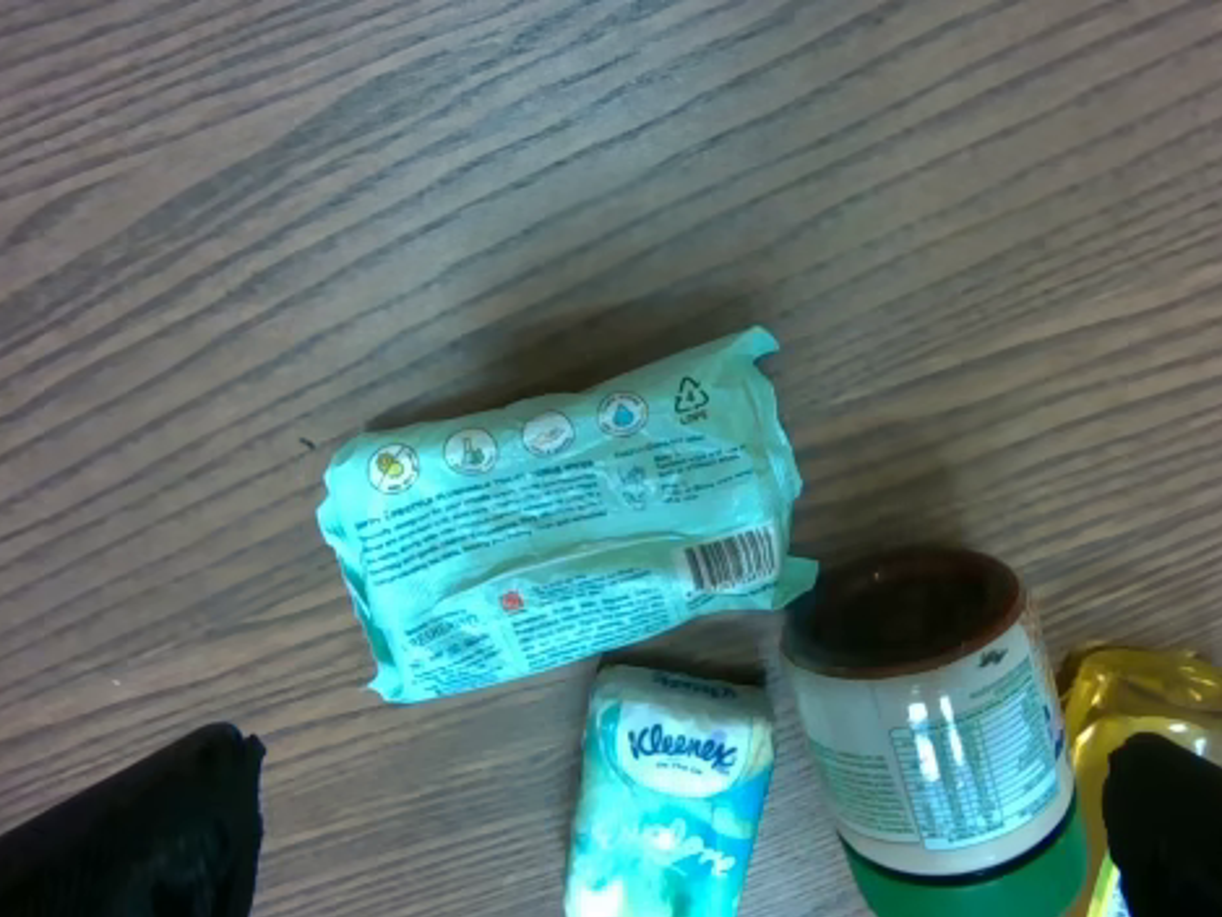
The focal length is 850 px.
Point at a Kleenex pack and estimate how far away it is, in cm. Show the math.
Pixel: (673, 793)
Endpoints: (578, 790), (761, 816)
Apparent size = √((761 - 578)² + (816 - 790)²) = 185 px
Physical size ≈ 5.2 cm
Distance from the camera = focal length · physical size / apparent size = 850 · 5.2 / 185 = 23.9 cm
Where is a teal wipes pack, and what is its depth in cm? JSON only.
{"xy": [561, 550], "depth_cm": 21.9}
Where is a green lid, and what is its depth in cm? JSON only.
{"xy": [973, 900], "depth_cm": 20.7}
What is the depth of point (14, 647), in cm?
23.7
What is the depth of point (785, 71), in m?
0.216
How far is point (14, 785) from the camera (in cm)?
24.8
